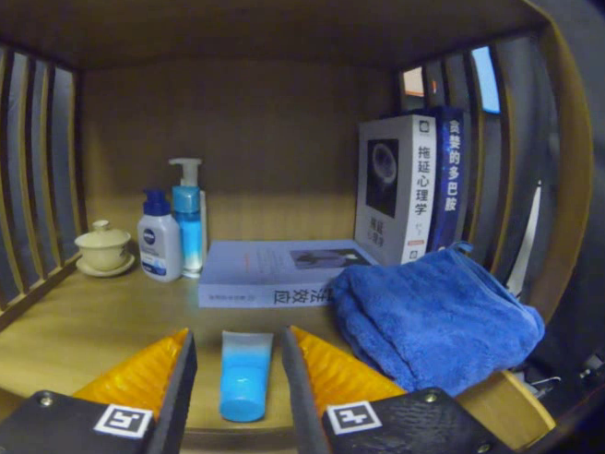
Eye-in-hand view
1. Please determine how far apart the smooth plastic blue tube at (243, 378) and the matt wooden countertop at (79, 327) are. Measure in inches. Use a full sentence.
The distance of the smooth plastic blue tube at (243, 378) from the matt wooden countertop at (79, 327) is about 7.8 in.
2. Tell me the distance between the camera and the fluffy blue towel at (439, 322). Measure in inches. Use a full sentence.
Relative to the camera, the fluffy blue towel at (439, 322) sits at a depth of 8.2 in.
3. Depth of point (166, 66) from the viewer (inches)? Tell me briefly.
Point (166, 66) sits 14.7 in from the camera.
